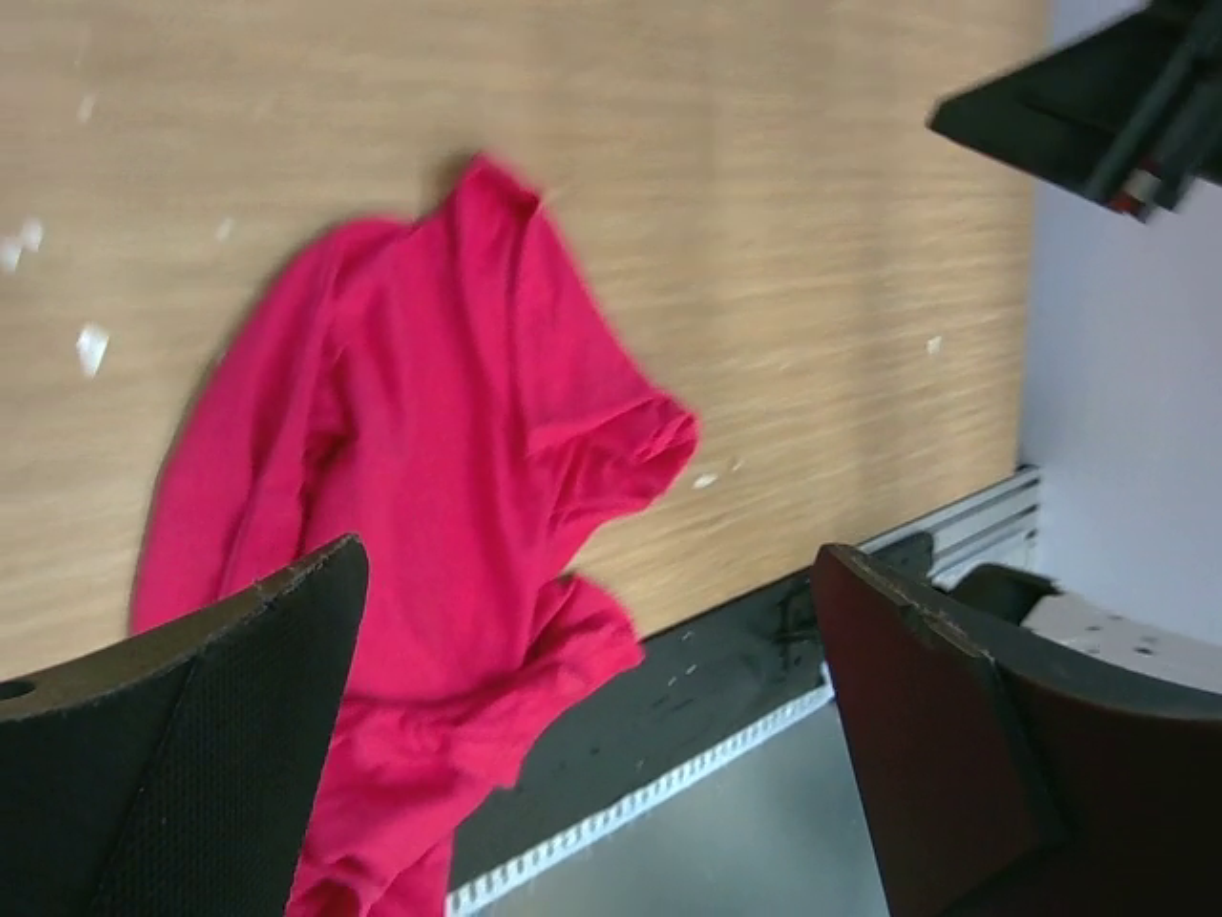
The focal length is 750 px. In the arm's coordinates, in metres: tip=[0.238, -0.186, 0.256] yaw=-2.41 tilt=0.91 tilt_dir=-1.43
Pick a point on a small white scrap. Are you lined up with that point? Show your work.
Small white scrap: at (90, 342)
Going straight down, the gripper lands at: (303, 439)
Offset right in the picture ≈ -0.072 m
Offset up in the picture ≈ 0.041 m
Picture right, in the arm's axes = (cos(yaw), sin(yaw)) = (cos(-2.41), sin(-2.41)) = (-0.744, -0.668)
Picture up, in the arm's axes = (-sin(yaw), cos(yaw)) = (0.668, -0.744)
Move = offset right * picture right + offset up * picture up = -0.072 * (-0.744, -0.668) + 0.041 * (0.668, -0.744) = (0.081, 0.018) m
Target = tip + move = (0.238, -0.186) + (0.081, 0.018) = (0.319, -0.168) m
Distance to move = sqrt(0.081^2 + 0.018^2) = 0.083 m
Lined up (within 0.02 m)? 0.083 >= 0.02, so no
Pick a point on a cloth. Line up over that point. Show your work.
Cloth: at (426, 392)
Going straight down, the gripper lands at: (303, 439)
Offset right in the picture ≈ 0.061 m
Offset up in the picture ≈ 0.017 m
Picture right, in the arm's axes = (cos(yaw), sin(yaw)) = (cos(-2.41), sin(-2.41)) = (-0.744, -0.668)
Picture up, in the arm's axes = (-sin(yaw), cos(yaw)) = (0.668, -0.744)
Move = offset right * picture right + offset up * picture up = 0.061 * (-0.744, -0.668) + 0.017 * (0.668, -0.744) = (-0.034, -0.053) m
Target = tip + move = (0.238, -0.186) + (-0.034, -0.053) = (0.204, -0.239) m
Distance to move = sqrt((-0.034)^2 + (-0.053)^2) = 0.063 m
Lined up before the move (within 0.02 m)? 0.063 >= 0.02, so no
